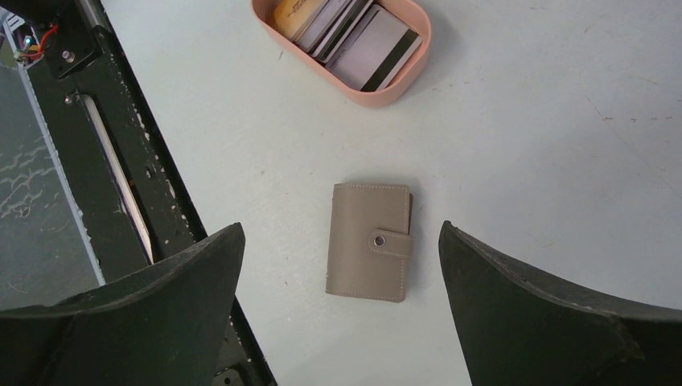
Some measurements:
Would you mind estimating how wide the grey stitched wallet is in millimeters? About 77 millimetres
Along the viewing direction, how far away is the grey stitched wallet in millimeters? About 310 millimetres
Find the distance between the grey stitched wallet at column 370, row 239 and the card holder at column 396, row 88. Answer in millimeters. About 140 millimetres
I want to know how far the card holder at column 396, row 88 is from the camera. Answer in millimeters. About 319 millimetres
